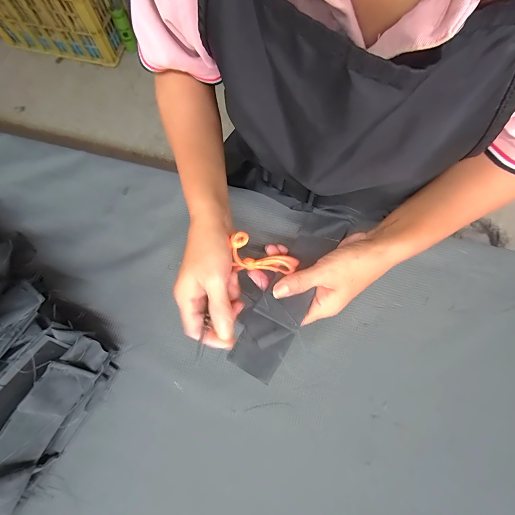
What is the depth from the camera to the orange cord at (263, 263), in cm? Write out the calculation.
Opposite edges: (230, 237), (295, 271)
True size across the view ≈ 7.2 cm
Size in the image = √((295 − 230)² + (271 − 237)²) = 73 px
Focal length ≈ 290 px
Depth = focal length × true size / size in the image = 290 × 7.2 / 73 = 28.6 cm
